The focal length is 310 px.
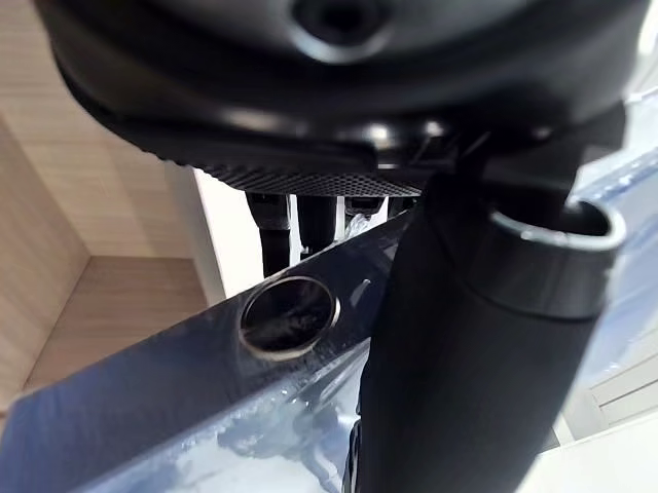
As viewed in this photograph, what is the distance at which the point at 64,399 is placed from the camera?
0.256 feet

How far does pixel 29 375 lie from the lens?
517mm

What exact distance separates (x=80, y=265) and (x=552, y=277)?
0.873 meters

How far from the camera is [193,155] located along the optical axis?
0.179ft

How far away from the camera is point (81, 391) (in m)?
0.079

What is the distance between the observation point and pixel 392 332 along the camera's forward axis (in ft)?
0.198

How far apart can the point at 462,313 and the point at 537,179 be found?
2.4 cm

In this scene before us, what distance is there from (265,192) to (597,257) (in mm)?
71

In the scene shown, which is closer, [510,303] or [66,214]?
[510,303]

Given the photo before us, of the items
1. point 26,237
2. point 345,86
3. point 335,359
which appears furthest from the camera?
point 26,237

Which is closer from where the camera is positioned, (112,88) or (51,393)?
(112,88)

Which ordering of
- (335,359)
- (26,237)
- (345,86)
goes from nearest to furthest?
1. (345,86)
2. (335,359)
3. (26,237)

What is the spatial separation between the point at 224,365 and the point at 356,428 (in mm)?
44

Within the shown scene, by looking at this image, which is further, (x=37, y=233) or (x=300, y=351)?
(x=37, y=233)

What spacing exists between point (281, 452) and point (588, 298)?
0.284ft

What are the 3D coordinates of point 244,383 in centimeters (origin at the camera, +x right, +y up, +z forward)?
(-2.4, -3.0, 7.6)

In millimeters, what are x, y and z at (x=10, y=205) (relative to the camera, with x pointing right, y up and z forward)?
(-543, 93, 490)

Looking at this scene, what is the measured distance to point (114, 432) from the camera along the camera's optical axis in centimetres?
7.2

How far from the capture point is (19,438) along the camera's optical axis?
0.073 metres

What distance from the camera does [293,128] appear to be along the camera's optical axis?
4.8 centimetres

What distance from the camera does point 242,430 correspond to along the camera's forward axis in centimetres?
7.7

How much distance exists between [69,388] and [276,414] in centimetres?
5.6

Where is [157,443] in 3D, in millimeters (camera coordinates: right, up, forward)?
(-43, -42, 71)
